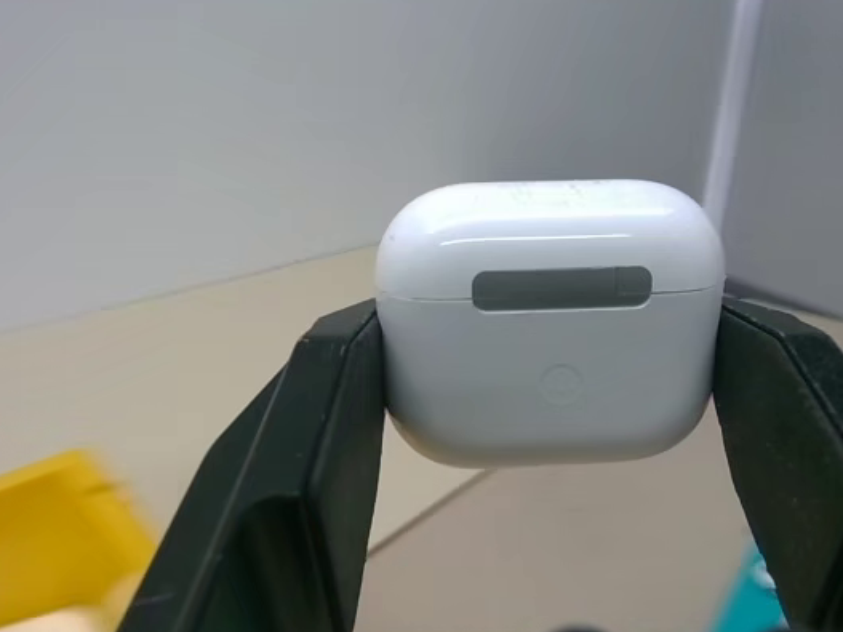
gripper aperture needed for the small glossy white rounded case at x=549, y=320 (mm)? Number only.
47
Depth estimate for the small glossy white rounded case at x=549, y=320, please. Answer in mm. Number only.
86
